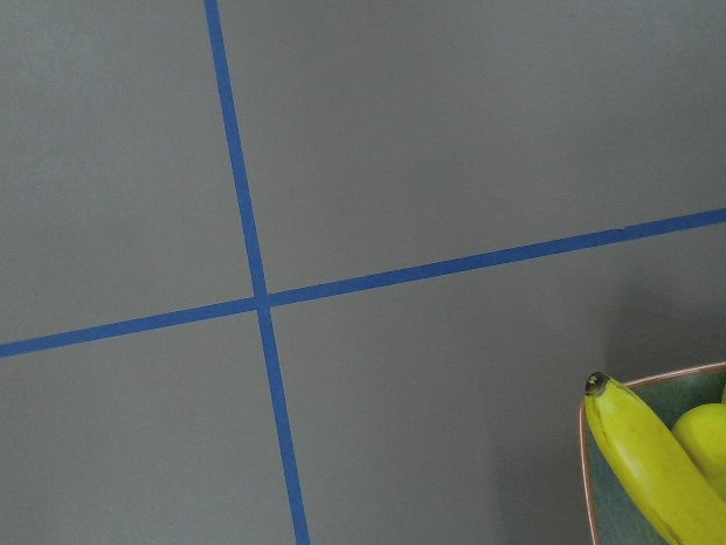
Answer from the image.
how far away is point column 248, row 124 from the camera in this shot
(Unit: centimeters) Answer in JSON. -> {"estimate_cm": 41.9}
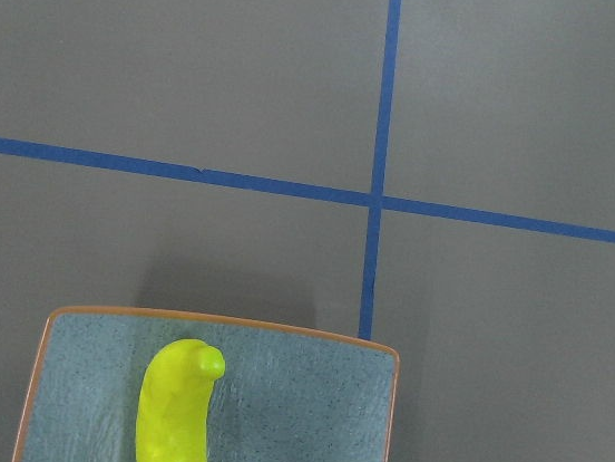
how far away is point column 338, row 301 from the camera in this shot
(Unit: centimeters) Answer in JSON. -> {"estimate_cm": 38.6}
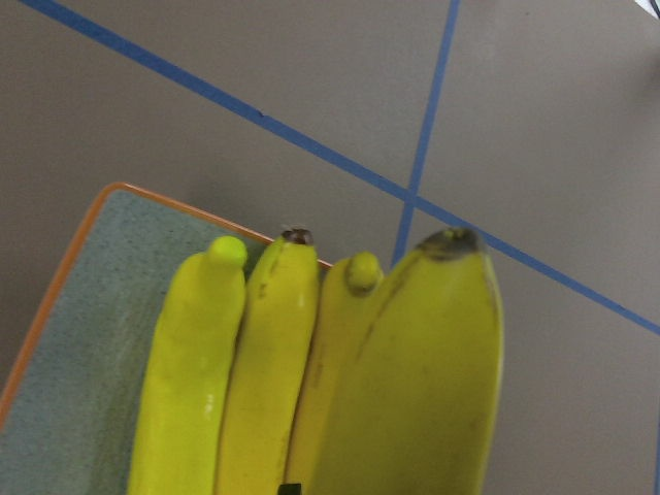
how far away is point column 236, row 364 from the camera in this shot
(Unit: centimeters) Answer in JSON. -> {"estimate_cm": 22.3}
